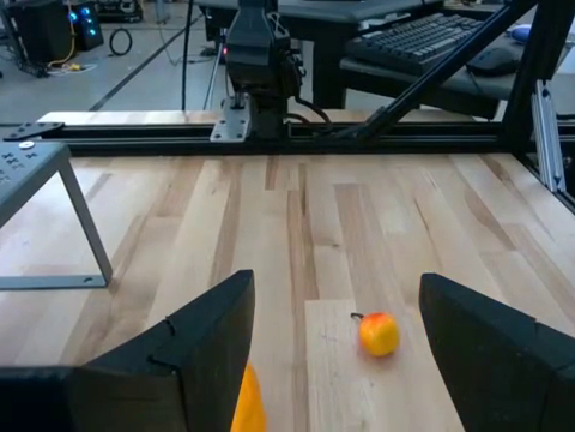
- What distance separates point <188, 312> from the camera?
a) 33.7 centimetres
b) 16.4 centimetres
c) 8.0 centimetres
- c
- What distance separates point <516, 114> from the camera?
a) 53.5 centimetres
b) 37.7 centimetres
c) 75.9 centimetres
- a
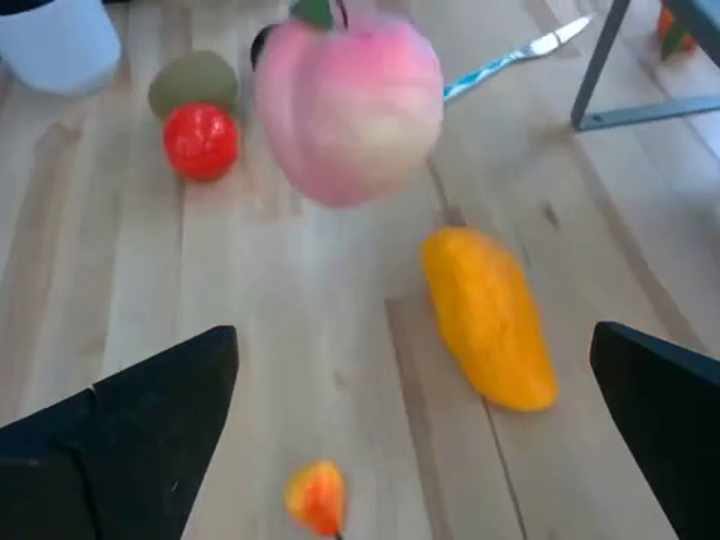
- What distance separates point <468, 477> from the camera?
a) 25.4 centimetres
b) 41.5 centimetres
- a
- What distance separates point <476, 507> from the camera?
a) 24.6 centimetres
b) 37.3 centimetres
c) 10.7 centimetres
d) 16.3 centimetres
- a
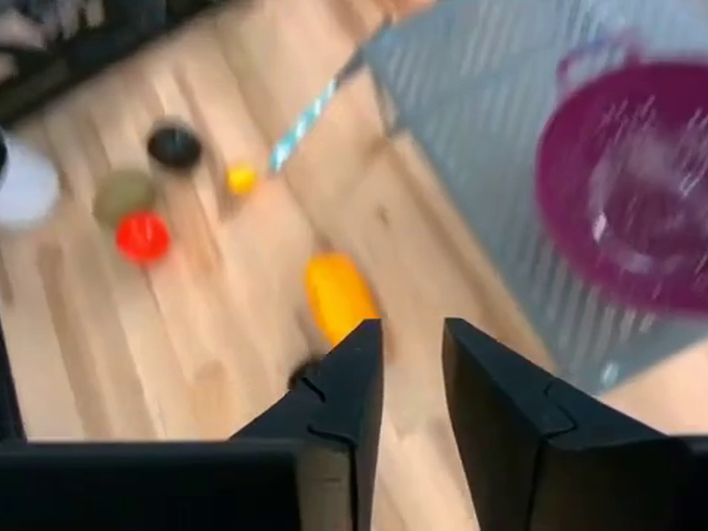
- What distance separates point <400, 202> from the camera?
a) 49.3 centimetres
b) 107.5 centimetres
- a
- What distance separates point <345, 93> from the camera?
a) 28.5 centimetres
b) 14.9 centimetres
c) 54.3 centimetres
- c
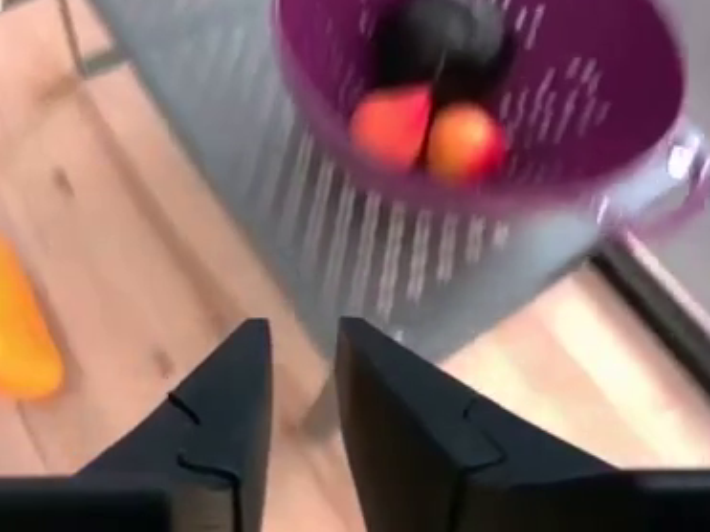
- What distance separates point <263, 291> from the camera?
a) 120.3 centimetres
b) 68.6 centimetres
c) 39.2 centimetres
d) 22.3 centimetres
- c
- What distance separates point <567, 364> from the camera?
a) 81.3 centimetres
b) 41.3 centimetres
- b
